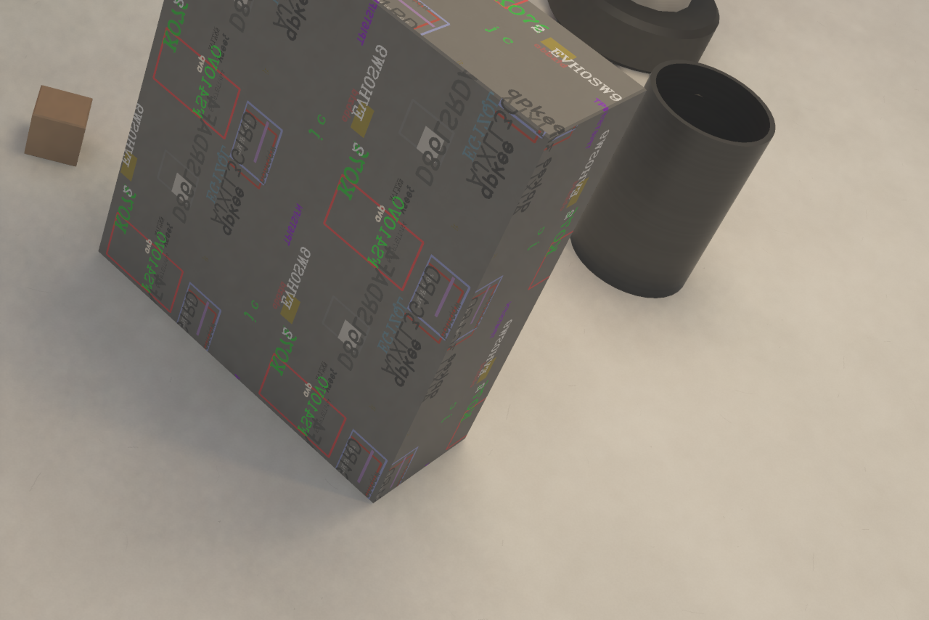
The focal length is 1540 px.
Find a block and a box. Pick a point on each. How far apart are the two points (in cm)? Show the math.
Block: at (58, 125), depth ≈ 71.2 cm
Box: at (361, 203), depth ≈ 58.2 cm
Offset in the image plane ≈ 15.5 cm
Depth offset = 71.2 - 58.2 = 13.0 cm
Total distance = sqrt(offset in the image plane^2 + depth offset^2) = sqrt(15.5^2 + 13.0^2) = 20.2 cm
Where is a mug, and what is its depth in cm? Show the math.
Pixel: (672, 178)
Edge pixels: (619, 289), (727, 74)
Size in the image = sqrt((727 - 619)^2 + (289 - 74)^2) = 241 px
Actual size ≈ 12.4 cm
Distance from the camera = focal length * actual size / size in the image = 1540 * 12.4 / 241 = 79.2 cm
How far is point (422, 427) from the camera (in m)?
0.62
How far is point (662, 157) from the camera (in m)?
0.76
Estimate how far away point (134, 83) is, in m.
0.79
